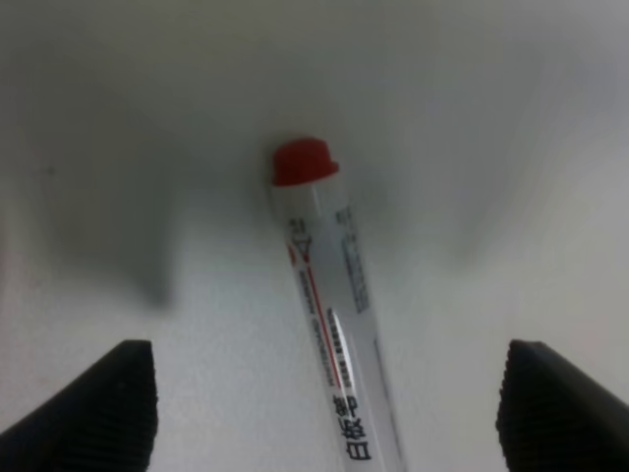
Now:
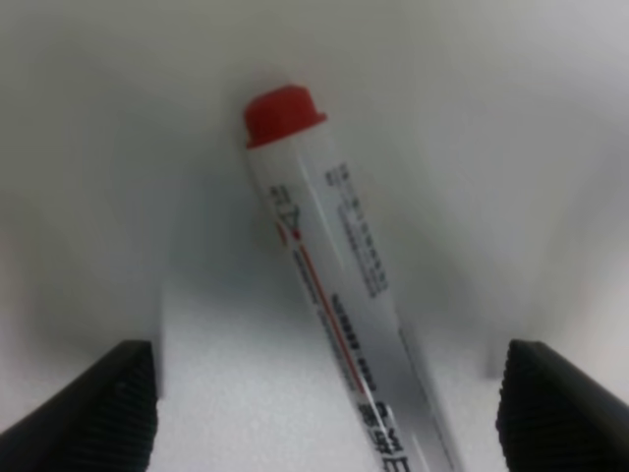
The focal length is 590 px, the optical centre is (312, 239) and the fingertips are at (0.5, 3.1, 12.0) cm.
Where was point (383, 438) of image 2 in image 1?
[351, 425]
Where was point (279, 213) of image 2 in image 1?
[293, 240]
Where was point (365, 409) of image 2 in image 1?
[339, 402]
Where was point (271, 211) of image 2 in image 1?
[286, 237]
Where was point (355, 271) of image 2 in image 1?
[348, 292]
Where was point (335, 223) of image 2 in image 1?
[338, 253]
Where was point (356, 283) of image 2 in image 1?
[348, 301]
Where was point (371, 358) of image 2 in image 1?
[351, 361]
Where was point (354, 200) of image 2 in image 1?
[353, 235]
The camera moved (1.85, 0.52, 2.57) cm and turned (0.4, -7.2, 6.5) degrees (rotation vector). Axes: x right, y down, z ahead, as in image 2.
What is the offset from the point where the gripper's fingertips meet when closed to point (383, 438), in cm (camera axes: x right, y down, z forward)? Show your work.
Match in image 1: (351, 425)
Lens distortion: small
Without the rotation = (351, 425) rotated by (-0.4, 7.2, -6.5) degrees = (448, 423)
Disparity in x = 448 − 383 = 65 px
Pixels from centre = 448 − 312 = 136 px
Depth = (focal length × move right − pixels from centre × move ahead) / disparity = (590 × 1.85 − 136 × 2.57) / 65 = (1091.5 − 349.52) / 65 = 741.98 / 65 = 11.4 cm
Right of the camera = (x − centre x) × depth / focal length = (383 − 312) × 11.4 / 590 = 1.4 cm
Down from the camera = (y − centre y) × depth / focal length = (438 − 239) × 11.4 / 590 = 3.8 cm
Offset = (right, down, depth) − fingertips = (1.4, 3.8, 11.4) − (0.5, 3.1, 12.0) = (0.9, 0.7, -0.6) cm
Between the fingers? yes
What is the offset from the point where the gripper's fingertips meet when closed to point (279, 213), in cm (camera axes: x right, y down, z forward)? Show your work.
Match in image 1: (293, 240)
Lens distortion: small
Without the rotation = (293, 240) rotated by (-0.4, 7.2, -6.5) degrees = (368, 242)
Disparity in x = 368 − 279 = 89 px
Pixels from centre = 368 − 312 = 56 px
Depth = (focal length × move right − pixels from centre × move ahead) / disparity = (590 × 1.85 − 56 × 2.57) / 89 = (1091.5 − 143.92) / 89 = 947.58 / 89 = 10.6 cm
Right of the camera = (x − centre x) × depth / focal length = (279 − 312) × 10.6 / 590 = -0.6 cm
Down from the camera = (y − centre y) × depth / focal length = (213 − 239) × 10.6 / 590 = -0.5 cm
Offset = (right, down, depth) − fingertips = (-0.6, -0.5, 10.6) − (0.5, 3.1, 12.0) = (-1.1, -3.6, -1.4) cm
Between the fingers? no
